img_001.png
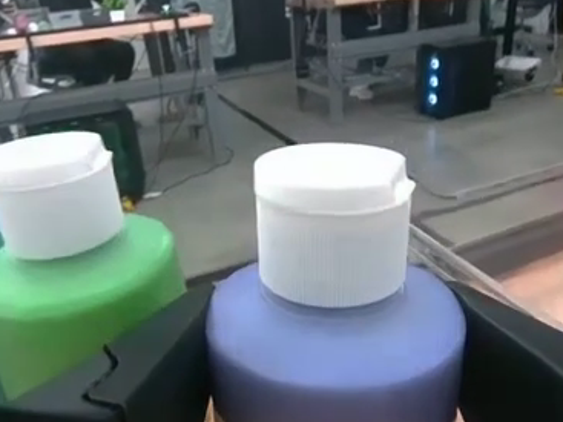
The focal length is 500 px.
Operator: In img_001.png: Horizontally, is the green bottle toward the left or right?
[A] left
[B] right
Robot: A
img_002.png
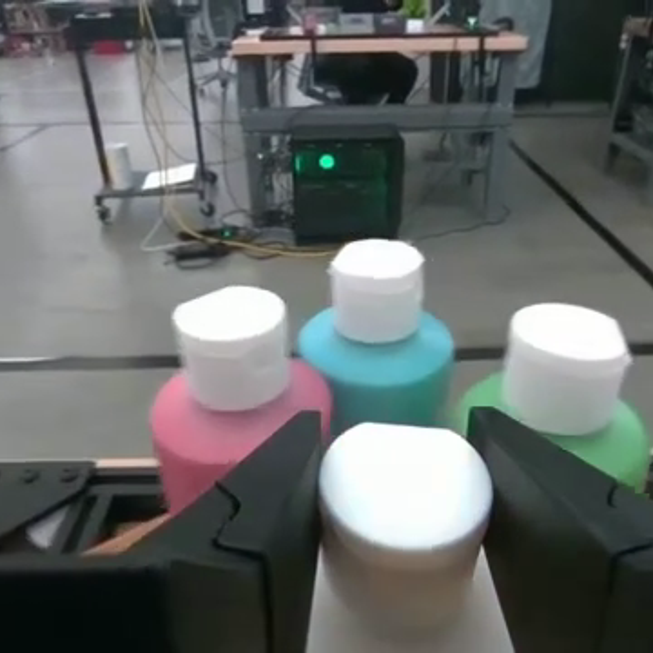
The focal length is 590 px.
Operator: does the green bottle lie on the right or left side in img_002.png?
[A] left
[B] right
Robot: B
